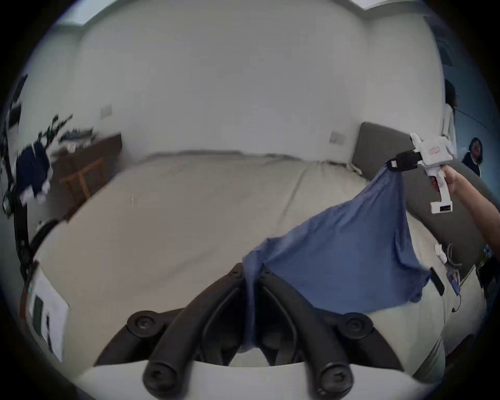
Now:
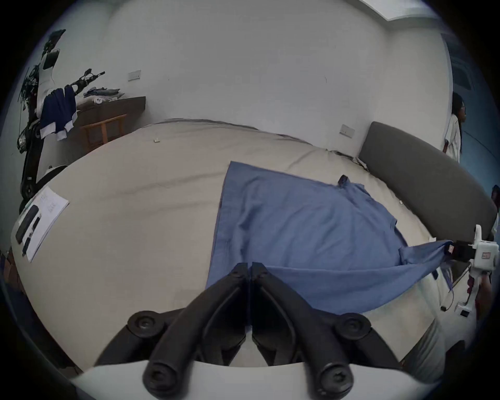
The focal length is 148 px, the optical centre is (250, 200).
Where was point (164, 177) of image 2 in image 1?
[148, 266]
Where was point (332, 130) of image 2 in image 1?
[322, 140]
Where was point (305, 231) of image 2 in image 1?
hidden
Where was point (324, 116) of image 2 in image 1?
[312, 126]
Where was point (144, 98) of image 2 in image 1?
[119, 135]
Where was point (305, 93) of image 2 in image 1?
[288, 105]
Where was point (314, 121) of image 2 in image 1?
[301, 134]
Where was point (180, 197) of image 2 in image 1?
[171, 298]
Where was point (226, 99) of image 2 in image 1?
[204, 126]
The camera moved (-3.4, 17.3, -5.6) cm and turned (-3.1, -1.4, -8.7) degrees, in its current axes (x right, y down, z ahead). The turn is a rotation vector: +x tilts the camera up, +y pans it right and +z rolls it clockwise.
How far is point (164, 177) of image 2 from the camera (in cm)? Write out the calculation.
Same point in image 1: (148, 266)
Lens distortion: too large to triangulate
Estimated depth ≈ 35.8 cm
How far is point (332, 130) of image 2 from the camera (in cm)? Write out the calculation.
Same point in image 1: (322, 140)
Lens distortion: too large to triangulate
Estimated depth ≈ 117.8 cm
